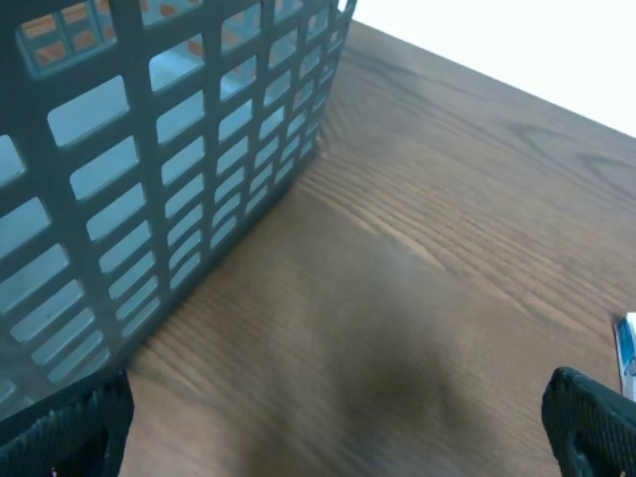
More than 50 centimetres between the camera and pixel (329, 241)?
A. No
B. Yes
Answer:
A
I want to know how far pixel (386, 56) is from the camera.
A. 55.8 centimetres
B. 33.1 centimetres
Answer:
A
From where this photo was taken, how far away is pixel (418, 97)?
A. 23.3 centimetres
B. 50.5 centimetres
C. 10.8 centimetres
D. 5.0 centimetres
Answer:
B
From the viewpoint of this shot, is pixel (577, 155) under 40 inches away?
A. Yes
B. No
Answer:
A
